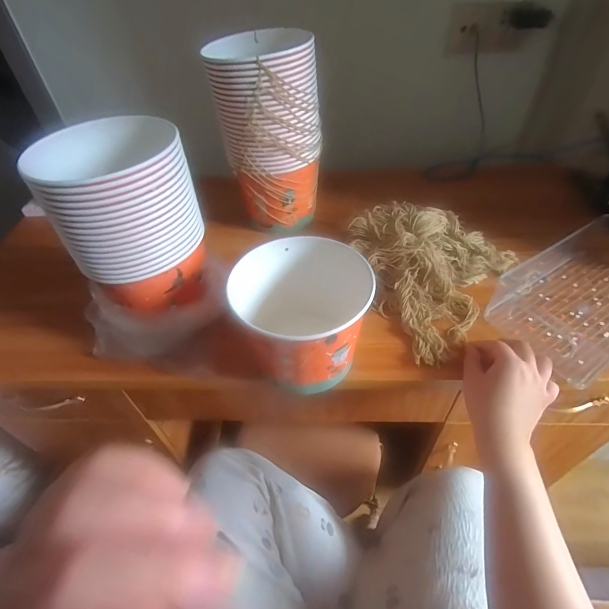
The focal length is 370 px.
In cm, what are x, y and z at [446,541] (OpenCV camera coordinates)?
(18.0, 30.1, 47.6)

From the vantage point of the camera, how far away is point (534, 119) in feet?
2.92

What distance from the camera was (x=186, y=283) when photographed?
1.582ft

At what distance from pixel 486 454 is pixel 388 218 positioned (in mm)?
368

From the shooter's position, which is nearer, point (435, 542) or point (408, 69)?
point (435, 542)

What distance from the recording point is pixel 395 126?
770mm

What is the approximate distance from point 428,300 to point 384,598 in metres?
0.39

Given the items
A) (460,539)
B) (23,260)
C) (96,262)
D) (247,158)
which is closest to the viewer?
(96,262)

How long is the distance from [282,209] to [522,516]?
528 mm

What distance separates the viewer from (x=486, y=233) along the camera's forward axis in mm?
706

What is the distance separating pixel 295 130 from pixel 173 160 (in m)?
0.21

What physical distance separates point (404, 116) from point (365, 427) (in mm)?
639

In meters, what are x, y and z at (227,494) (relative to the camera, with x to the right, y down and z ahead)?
(-0.107, 0.261, 0.510)

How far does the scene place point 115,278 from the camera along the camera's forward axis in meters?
0.43

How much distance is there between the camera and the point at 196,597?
113 millimetres

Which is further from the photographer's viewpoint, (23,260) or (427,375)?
(23,260)

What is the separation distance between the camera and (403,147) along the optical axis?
790 millimetres

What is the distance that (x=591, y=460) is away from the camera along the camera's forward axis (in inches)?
39.34

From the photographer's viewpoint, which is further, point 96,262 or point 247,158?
point 247,158

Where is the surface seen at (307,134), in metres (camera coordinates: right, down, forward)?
(0.005, -0.265, 0.566)

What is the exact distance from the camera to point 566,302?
1.767 feet

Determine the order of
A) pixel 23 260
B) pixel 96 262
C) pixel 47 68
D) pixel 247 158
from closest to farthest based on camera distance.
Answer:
pixel 96 262 < pixel 247 158 < pixel 23 260 < pixel 47 68

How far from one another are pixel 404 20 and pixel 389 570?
2.949 feet
